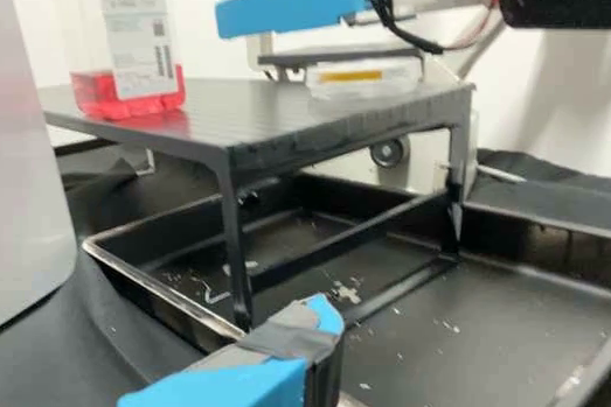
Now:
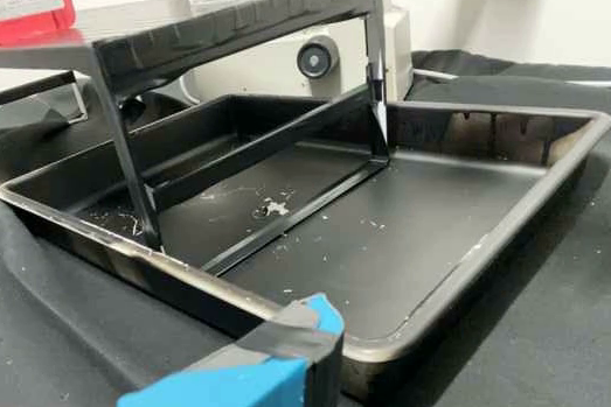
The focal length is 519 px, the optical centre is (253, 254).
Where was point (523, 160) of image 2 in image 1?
[598, 280]
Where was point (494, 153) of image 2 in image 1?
[568, 269]
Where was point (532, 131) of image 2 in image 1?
[609, 253]
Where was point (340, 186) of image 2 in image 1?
[410, 279]
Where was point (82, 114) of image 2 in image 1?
[149, 167]
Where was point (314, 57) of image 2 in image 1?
[387, 148]
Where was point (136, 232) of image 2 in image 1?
[209, 300]
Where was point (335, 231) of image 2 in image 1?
[409, 328]
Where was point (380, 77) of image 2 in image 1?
[459, 182]
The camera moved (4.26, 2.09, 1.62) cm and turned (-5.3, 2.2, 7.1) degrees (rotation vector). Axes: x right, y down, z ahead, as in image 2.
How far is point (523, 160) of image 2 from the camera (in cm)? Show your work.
Match in image 1: (598, 280)
Lens distortion: too large to triangulate
Estimated depth ≈ 39.4 cm
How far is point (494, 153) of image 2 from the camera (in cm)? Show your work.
Match in image 1: (568, 269)
Lens distortion: too large to triangulate
Estimated depth ≈ 40.6 cm
